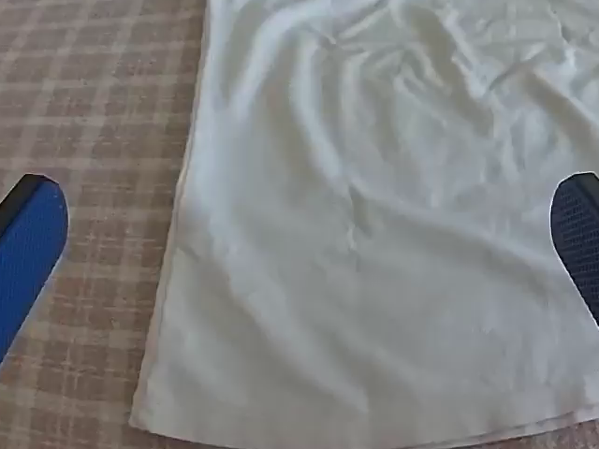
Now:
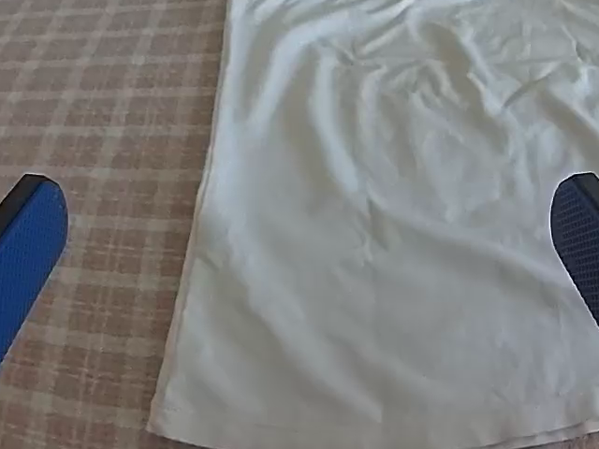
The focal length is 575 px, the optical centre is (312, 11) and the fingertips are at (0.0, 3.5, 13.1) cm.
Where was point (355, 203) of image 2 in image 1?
[337, 190]
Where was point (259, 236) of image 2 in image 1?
[241, 224]
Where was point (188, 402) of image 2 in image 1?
[172, 395]
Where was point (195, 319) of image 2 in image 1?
[176, 310]
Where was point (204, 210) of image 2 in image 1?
[184, 199]
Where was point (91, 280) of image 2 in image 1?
[72, 272]
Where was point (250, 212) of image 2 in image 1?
[231, 201]
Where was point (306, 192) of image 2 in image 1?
[288, 179]
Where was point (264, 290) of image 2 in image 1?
[246, 279]
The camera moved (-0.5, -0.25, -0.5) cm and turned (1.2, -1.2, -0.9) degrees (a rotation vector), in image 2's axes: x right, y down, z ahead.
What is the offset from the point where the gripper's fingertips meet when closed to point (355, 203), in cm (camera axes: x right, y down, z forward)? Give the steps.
In image 1: (337, 190)
Lens distortion: small
Corrected for the turn = (337, 190) rotated by (-1.2, 1.2, 0.9) degrees = (346, 204)
Disparity in x = 346 − 355 = -9 px, too small to triangulate
Estimated depth ≈ 30.8 cm
Right of the camera ≈ 2.4 cm
Down from the camera ≈ 10.7 cm
From the fingertips = (right, down, depth) − fingertips = (2.4, 10.7, 30.8) − (0.0, 3.5, 13.1) = (2.4, 7.2, 17.7) cm
Between the fingers? no
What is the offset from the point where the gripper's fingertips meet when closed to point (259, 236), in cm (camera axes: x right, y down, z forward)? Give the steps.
In image 1: (241, 224)
Lens distortion: too large to triangulate
Estimated depth ≈ 29.0 cm
Right of the camera ≈ -2.8 cm
Down from the camera ≈ 12.0 cm
From the fingertips = (right, down, depth) − fingertips = (-2.8, 12.0, 29.0) − (0.0, 3.5, 13.1) = (-2.8, 8.5, 15.9) cm
Between the fingers? no
